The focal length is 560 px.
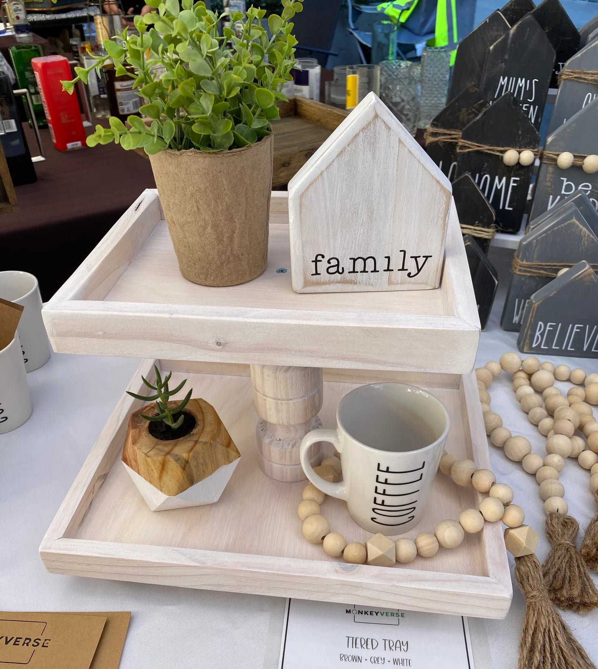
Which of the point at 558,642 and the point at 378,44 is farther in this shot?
the point at 378,44

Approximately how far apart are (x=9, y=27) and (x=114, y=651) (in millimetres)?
2677

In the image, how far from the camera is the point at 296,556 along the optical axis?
0.54 metres

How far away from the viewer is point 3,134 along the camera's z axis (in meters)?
1.03

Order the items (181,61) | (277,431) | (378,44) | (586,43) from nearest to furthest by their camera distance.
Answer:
(181,61) < (277,431) < (586,43) < (378,44)

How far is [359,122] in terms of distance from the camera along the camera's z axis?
0.44 m

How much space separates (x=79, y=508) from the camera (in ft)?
1.86

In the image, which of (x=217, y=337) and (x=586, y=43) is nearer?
(x=217, y=337)

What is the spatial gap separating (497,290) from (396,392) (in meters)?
0.57

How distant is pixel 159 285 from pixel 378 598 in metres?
0.34

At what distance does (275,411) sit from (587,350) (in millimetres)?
531

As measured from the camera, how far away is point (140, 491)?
1.87 feet

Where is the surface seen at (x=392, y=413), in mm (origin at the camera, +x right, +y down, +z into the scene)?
(95, 81, 576)

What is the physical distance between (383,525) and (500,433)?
0.22 meters

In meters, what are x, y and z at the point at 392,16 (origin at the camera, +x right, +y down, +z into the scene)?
(0.38, -1.29, 2.29)

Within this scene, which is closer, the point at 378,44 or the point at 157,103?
the point at 157,103

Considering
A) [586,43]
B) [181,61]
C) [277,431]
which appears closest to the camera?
[181,61]

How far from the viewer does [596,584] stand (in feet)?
1.77

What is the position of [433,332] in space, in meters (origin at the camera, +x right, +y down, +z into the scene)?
(0.10, 0.00, 0.44)

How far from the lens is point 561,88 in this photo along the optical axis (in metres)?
0.89

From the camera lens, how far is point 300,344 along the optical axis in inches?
18.0

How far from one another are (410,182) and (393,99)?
1052 mm

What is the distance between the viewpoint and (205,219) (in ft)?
1.61
